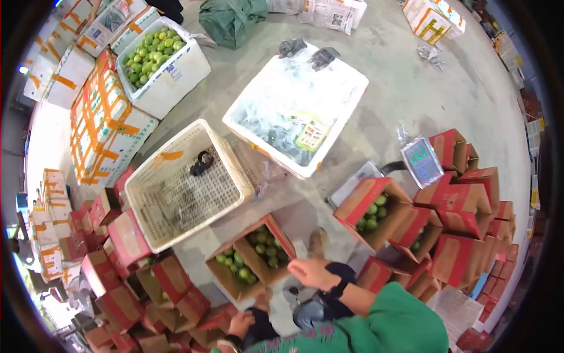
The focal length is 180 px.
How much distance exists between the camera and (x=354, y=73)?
75.0 cm

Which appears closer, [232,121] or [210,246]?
[232,121]

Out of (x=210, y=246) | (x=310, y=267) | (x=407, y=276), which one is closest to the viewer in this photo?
(x=310, y=267)

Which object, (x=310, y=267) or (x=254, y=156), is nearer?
(x=310, y=267)

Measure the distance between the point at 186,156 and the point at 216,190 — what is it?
25.5 cm

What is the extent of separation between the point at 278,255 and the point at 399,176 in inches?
34.29

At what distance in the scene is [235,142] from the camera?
101.2 cm

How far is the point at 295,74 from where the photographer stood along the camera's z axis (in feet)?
2.541

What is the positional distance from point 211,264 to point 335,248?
0.671m

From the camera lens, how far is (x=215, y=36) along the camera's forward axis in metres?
1.008

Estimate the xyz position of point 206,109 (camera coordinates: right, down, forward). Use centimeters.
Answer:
(-44.0, -38.8, 102.9)

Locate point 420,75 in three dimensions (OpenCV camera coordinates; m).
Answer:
(1.151, -0.773, 0.942)

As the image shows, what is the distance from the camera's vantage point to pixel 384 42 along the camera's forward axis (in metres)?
0.976

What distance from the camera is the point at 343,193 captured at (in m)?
0.892

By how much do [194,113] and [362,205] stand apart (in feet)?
3.514

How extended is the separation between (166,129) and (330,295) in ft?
4.152

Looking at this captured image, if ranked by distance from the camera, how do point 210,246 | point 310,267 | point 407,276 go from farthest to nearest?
point 210,246, point 407,276, point 310,267

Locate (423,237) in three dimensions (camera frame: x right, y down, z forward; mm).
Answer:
(824, 365, 712)

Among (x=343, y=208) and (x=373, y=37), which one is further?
(x=373, y=37)

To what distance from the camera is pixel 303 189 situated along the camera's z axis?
38.61 inches

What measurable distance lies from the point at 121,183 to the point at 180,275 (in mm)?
695

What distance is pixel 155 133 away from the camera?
106.0 centimetres

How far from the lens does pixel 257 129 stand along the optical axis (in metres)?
0.785
